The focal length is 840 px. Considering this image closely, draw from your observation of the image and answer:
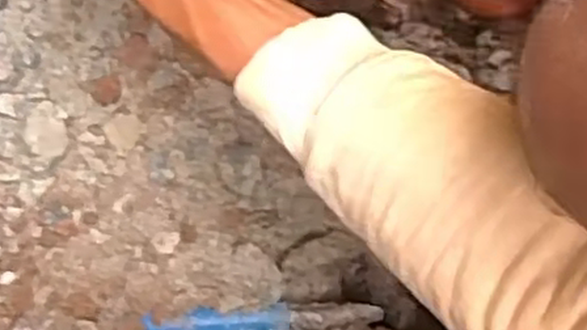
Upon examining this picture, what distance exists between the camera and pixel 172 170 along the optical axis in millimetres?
516

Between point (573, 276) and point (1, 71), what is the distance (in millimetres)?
410

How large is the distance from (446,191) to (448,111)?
0.113ft

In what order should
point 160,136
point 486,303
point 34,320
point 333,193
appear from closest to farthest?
point 486,303
point 333,193
point 34,320
point 160,136

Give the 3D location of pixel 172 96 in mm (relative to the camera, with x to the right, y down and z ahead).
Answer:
(-80, -45, 547)

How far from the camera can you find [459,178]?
324 millimetres

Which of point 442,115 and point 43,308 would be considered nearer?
point 442,115

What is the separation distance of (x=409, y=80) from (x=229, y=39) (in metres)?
0.084

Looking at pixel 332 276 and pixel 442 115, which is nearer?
pixel 442 115

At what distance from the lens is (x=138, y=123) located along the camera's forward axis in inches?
21.43

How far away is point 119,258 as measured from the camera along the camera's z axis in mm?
491

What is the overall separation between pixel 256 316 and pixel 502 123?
0.654ft

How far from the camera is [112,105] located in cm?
54.1

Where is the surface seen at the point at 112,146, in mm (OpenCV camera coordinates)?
(-117, -12, 536)

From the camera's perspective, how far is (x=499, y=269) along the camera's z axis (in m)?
0.309

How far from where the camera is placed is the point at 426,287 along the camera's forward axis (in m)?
0.333

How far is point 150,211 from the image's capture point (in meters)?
0.506

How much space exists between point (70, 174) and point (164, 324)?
12.1 centimetres

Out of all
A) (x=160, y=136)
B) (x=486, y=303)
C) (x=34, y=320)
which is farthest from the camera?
(x=160, y=136)

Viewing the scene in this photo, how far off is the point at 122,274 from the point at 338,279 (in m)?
0.131

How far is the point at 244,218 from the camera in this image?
507mm

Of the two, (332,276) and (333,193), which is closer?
(333,193)

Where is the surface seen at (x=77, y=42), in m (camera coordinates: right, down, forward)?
(-0.147, -0.084, 0.562)
